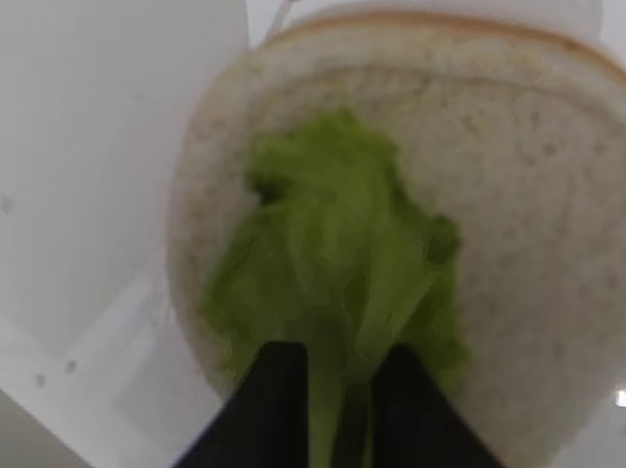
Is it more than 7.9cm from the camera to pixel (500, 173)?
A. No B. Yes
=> B
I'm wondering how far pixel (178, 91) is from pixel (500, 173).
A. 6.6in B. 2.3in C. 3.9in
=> B
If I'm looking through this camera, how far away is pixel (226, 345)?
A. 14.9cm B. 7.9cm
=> A
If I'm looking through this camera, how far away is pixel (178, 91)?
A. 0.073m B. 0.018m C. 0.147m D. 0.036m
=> C
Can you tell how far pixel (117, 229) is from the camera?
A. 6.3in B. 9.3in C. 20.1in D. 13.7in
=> A
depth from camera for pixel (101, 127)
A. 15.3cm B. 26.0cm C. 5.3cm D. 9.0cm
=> A
